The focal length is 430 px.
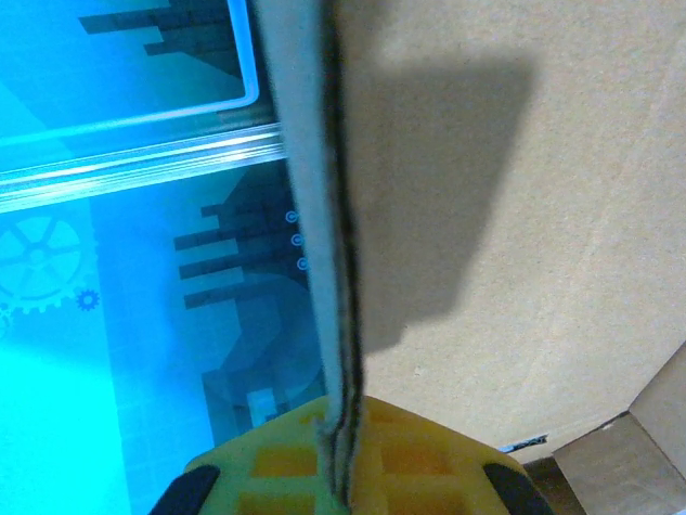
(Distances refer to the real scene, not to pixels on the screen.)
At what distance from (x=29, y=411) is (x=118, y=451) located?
0.124 metres

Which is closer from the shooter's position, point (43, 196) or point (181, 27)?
point (181, 27)

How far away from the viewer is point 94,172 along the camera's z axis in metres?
0.595

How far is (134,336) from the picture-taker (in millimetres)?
562

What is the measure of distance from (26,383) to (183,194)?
317mm

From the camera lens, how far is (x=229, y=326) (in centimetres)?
57.7

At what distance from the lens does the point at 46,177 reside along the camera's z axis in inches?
22.86

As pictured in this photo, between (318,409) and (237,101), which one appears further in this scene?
(237,101)

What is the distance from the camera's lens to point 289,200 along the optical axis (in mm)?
634

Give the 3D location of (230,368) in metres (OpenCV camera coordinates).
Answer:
(-0.150, 0.147, 0.563)

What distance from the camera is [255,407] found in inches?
21.75

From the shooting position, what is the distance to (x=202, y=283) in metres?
0.589

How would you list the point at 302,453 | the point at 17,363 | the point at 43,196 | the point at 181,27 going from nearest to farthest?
1. the point at 302,453
2. the point at 181,27
3. the point at 17,363
4. the point at 43,196

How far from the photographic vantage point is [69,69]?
44.5 centimetres

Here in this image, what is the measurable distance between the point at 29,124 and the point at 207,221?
0.773 feet

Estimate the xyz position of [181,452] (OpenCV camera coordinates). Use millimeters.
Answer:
(-204, 247, 530)

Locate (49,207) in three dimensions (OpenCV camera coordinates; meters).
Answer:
(-0.416, -0.071, 0.597)

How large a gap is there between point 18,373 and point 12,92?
342mm

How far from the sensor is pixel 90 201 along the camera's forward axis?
0.605 metres

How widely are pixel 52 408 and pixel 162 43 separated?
460mm

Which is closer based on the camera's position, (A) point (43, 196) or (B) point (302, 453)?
(B) point (302, 453)

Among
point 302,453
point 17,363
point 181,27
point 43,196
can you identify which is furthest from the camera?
point 43,196

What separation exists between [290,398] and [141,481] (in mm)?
206
